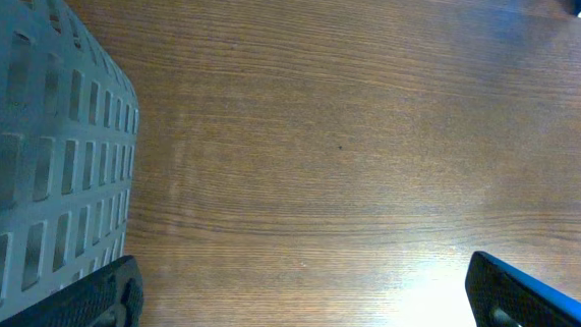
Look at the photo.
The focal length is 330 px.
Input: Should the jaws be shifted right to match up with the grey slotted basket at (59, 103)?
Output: No.
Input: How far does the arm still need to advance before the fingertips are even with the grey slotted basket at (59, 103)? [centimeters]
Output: 7 centimetres.
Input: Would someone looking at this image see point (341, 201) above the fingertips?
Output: Yes.
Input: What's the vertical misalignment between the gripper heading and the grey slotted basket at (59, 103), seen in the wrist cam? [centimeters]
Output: Up by 3 centimetres.
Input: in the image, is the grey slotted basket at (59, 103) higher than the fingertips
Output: Yes.
